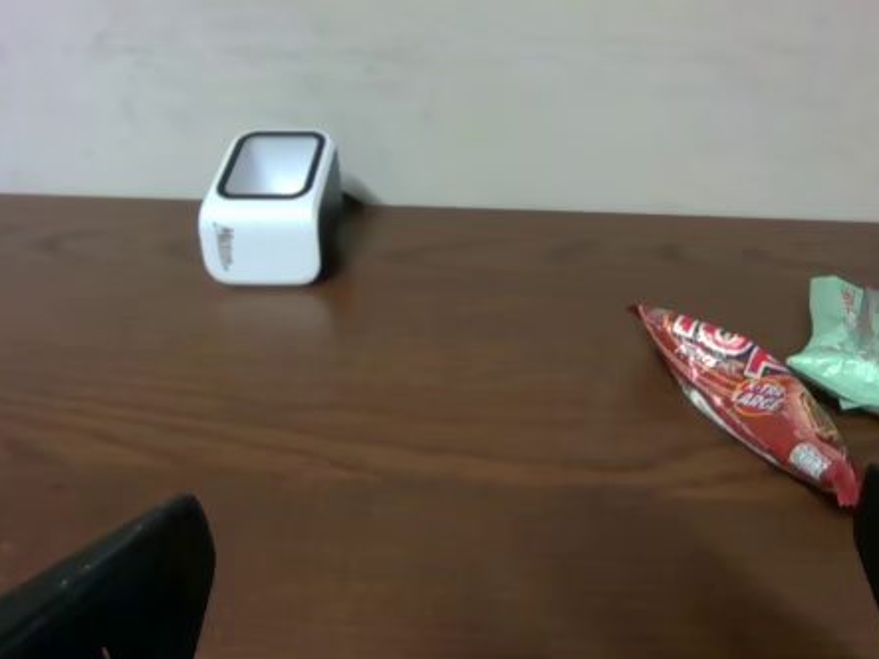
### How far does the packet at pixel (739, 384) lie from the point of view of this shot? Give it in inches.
13.8 inches

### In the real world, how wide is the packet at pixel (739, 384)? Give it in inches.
1.8 inches

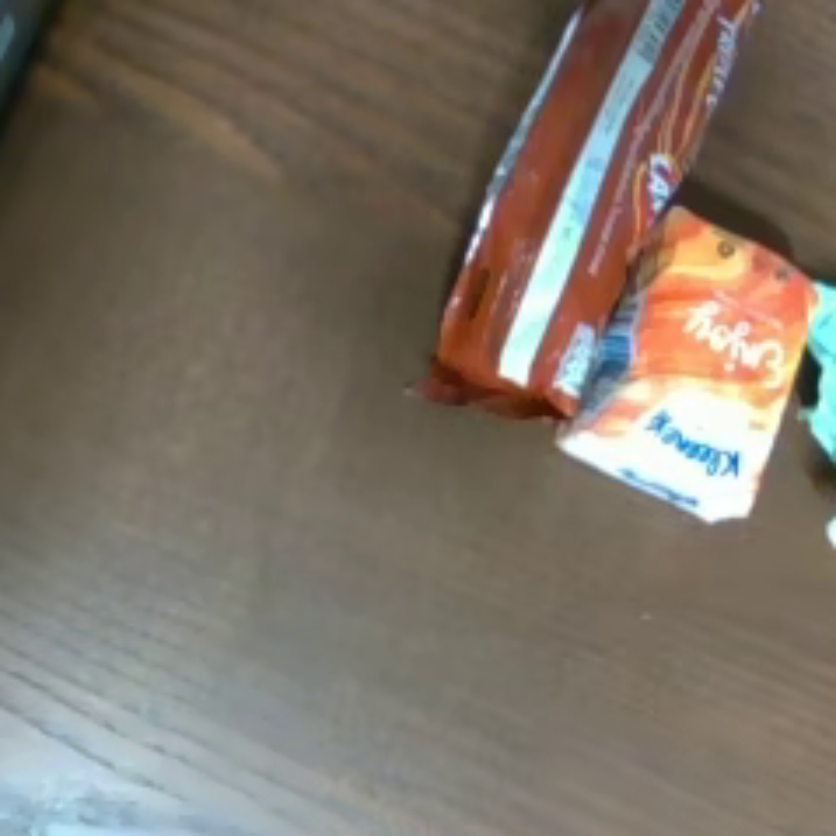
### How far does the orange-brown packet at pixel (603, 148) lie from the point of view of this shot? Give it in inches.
12.3 inches

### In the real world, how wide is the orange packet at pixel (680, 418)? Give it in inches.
2.1 inches

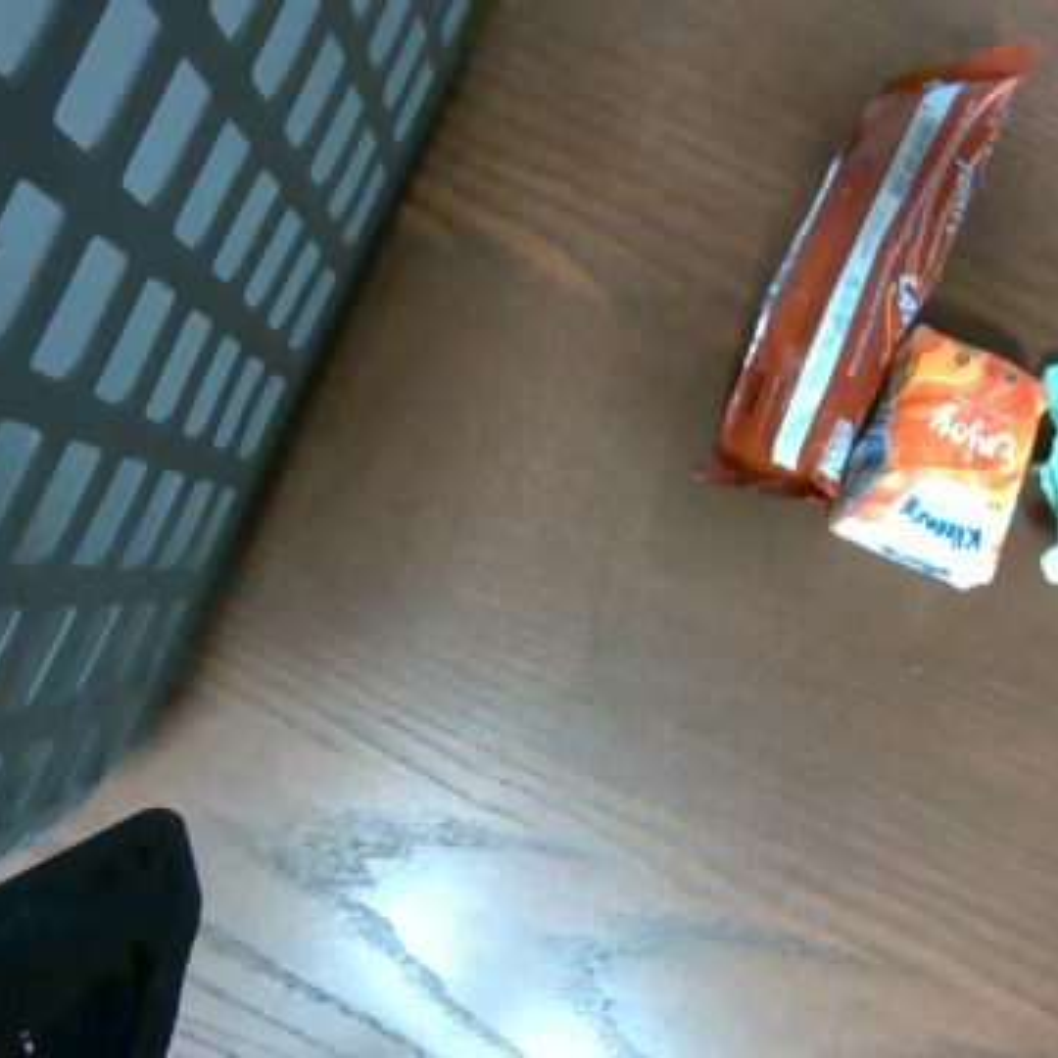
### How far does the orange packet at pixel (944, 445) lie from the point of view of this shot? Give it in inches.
12.0 inches

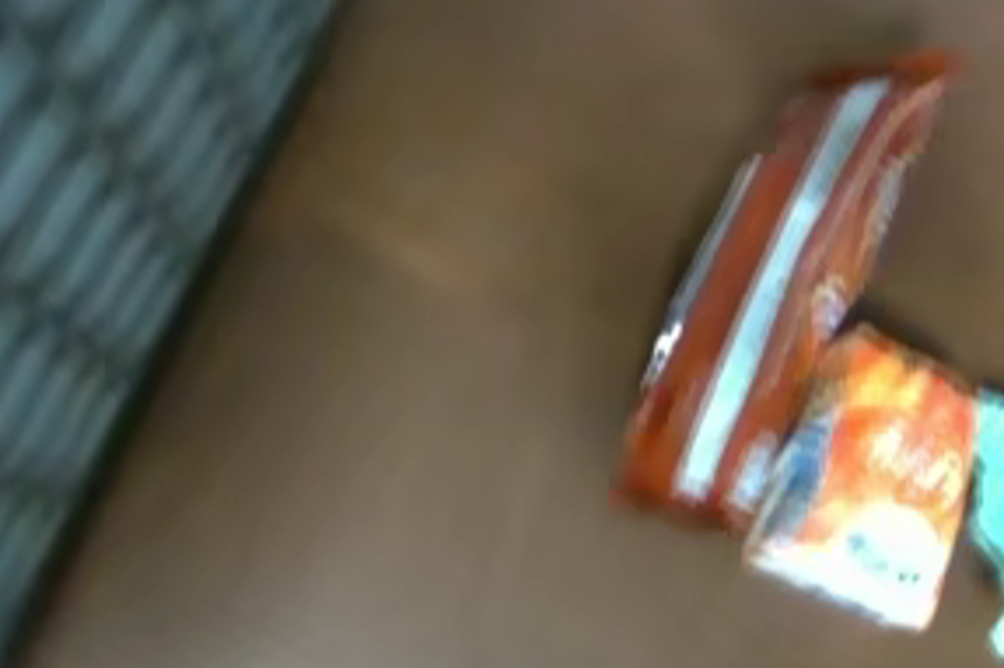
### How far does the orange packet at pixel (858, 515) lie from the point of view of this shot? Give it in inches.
12.9 inches

